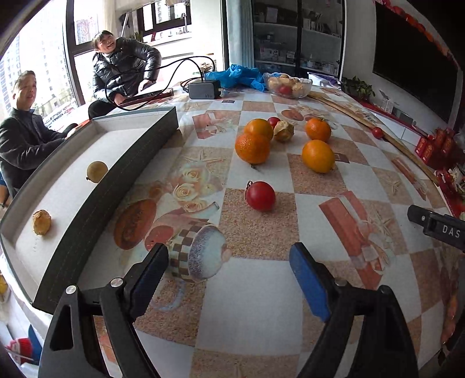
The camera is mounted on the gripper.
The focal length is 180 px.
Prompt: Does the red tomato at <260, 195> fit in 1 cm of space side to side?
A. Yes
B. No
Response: B

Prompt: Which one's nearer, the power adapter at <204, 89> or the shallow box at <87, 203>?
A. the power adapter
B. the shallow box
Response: B

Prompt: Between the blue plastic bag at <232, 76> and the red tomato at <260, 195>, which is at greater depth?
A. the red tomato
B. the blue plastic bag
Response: B

